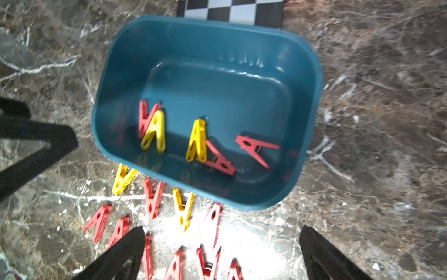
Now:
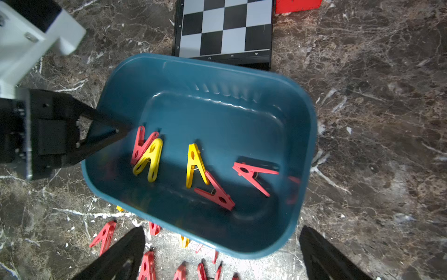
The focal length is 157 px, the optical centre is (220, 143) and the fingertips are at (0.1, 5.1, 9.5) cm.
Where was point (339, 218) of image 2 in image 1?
[341, 206]
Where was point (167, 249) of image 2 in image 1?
[164, 234]
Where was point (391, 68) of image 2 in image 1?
[403, 57]
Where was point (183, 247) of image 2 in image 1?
[181, 232]
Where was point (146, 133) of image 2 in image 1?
[148, 107]
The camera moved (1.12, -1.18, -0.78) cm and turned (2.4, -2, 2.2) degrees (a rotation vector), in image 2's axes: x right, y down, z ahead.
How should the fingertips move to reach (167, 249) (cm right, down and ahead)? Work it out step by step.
Match in image 1: (164, 234)
Lens distortion: small
Corrected for the turn = (164, 234) rotated by (-2.4, 2, -2.2) degrees = (172, 244)
Parallax in x = 172 - 167 = 5 px, too small to triangulate
Depth ≈ 23.9 cm
Right of the camera ≈ -8.2 cm
Down from the camera ≈ 15.0 cm
Offset = (right, down, depth) - fingertips = (-8.2, 15.0, 23.9) - (0.1, 5.1, 9.5) = (-8.3, 9.9, 14.4) cm
Would the fingertips close on that exact spot? no
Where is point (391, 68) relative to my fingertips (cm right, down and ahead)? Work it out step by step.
Match in image 1: (403, 57)
Lens distortion: small
Corrected for the turn = (403, 57) rotated by (-2.4, 2, -2.2) degrees = (408, 55)
Parallax in x = 408 - 391 = 17 px
Pixels from centre = 408 - 220 = 188 px
Depth = (focal length * move right - pixels from centre * move ahead) / parallax = (157 * 1.12 - 188 * (-0.78)) / 17 = (175.84 - (-146.64)) / 17 = 322.48 / 17 = 19.0 cm
Right of the camera ≈ 20.7 cm
Down from the camera ≈ -8.5 cm
Offset = (right, down, depth) - fingertips = (20.7, -8.5, 19.0) - (0.1, 5.1, 9.5) = (20.6, -13.6, 9.5) cm
Would the fingertips close on that exact spot? no
